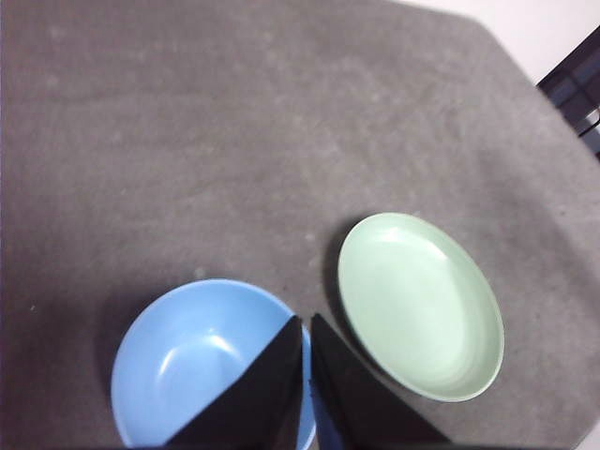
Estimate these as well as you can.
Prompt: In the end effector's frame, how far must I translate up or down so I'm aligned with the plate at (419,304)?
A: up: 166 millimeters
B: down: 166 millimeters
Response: B

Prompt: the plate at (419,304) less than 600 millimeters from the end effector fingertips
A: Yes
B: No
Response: A

